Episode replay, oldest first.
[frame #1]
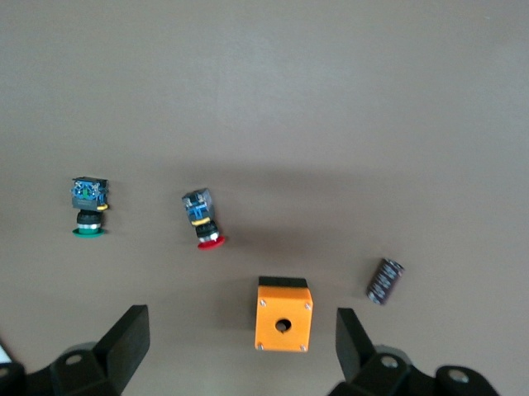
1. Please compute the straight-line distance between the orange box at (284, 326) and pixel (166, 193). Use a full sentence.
Between the orange box at (284, 326) and pixel (166, 193), the distance is 9.6 inches.
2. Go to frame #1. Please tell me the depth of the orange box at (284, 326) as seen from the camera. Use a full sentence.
The camera's distance to the orange box at (284, 326) comes out to 17.0 inches.
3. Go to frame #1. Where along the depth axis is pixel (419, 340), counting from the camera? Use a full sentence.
The distance from the camera to pixel (419, 340) is 19.9 inches.
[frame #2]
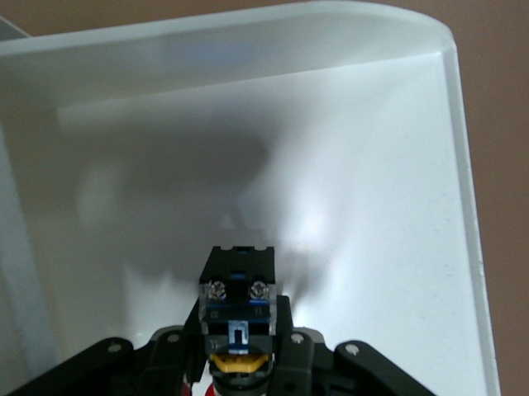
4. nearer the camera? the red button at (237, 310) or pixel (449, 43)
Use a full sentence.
Between the red button at (237, 310) and pixel (449, 43), the one that comes first in depth is the red button at (237, 310).
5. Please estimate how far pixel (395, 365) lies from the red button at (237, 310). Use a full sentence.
The estimated distance from the red button at (237, 310) to pixel (395, 365) is 2.2 inches.
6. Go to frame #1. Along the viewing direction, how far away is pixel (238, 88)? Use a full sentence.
The picture puts pixel (238, 88) at a depth of 16.1 inches.
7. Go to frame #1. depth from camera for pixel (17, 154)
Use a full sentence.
Measured from the camera, pixel (17, 154) is 16.8 inches away.
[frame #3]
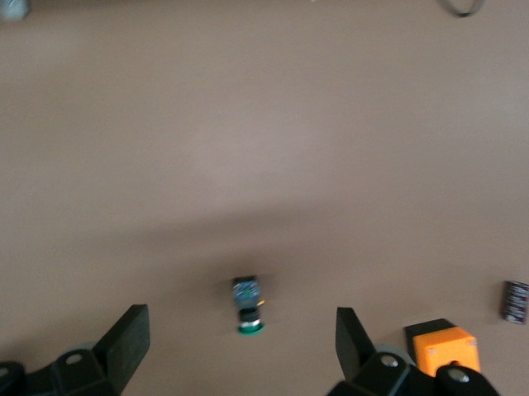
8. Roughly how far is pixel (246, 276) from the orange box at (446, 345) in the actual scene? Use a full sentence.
The real-world distance between pixel (246, 276) and the orange box at (446, 345) is approximately 11.8 inches.
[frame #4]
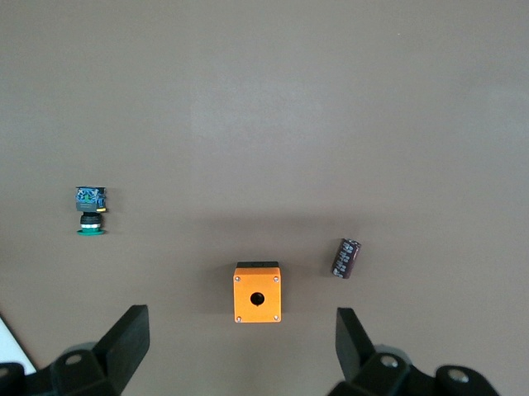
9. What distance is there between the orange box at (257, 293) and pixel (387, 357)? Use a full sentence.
From the orange box at (257, 293) to pixel (387, 357) it is 16.2 inches.
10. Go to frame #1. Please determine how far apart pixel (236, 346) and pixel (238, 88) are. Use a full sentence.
Between pixel (236, 346) and pixel (238, 88), the distance is 15.3 inches.
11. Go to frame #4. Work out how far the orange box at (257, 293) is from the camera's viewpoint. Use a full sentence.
Seen from the camera, the orange box at (257, 293) lies at a depth of 19.7 inches.
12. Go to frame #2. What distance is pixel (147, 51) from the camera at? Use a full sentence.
Along the camera's viewing axis, pixel (147, 51) is 5.2 inches out.
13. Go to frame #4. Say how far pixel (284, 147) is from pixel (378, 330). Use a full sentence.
A straight line from pixel (284, 147) to pixel (378, 330) would be 14.4 inches long.
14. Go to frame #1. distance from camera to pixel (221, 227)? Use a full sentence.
Pixel (221, 227) is at a depth of 17.9 inches.
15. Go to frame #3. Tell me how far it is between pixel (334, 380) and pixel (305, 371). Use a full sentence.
The distance from pixel (334, 380) to pixel (305, 371) is 1.9 inches.
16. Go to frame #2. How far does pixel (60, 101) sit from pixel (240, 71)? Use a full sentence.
The distance separating pixel (240, 71) and pixel (60, 101) is roughly 3.8 inches.
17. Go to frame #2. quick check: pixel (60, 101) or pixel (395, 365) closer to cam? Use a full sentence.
From the camera's viewpoint, the closer of pixel (60, 101) and pixel (395, 365) is pixel (395, 365).
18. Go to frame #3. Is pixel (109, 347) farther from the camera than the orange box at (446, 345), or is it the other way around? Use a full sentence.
As for pixel (109, 347) and the orange box at (446, 345), the farther away is the orange box at (446, 345).
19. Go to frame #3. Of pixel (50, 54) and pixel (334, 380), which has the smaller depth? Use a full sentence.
Between pixel (50, 54) and pixel (334, 380), the one more in the foreground is pixel (50, 54).
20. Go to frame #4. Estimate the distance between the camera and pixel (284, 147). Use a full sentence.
Relative to the camera, pixel (284, 147) sits at a depth of 20.5 inches.
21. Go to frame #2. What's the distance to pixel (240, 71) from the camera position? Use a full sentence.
The depth of pixel (240, 71) is 6.7 inches.
